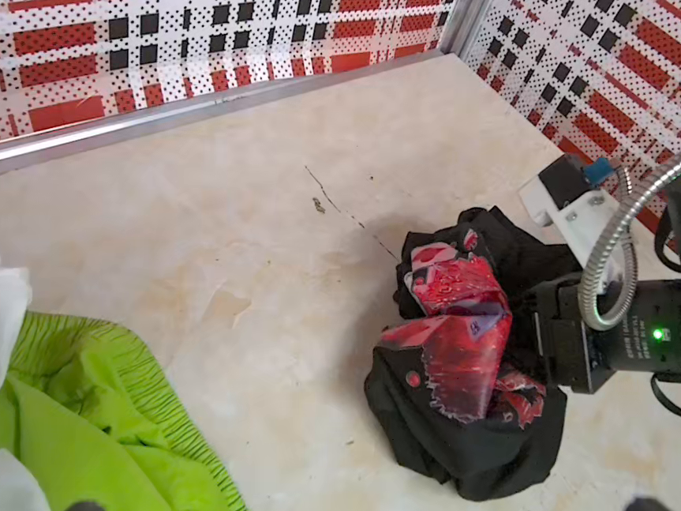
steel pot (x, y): not in view
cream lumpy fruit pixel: no cream lumpy fruit in view
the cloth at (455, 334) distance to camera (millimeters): 351
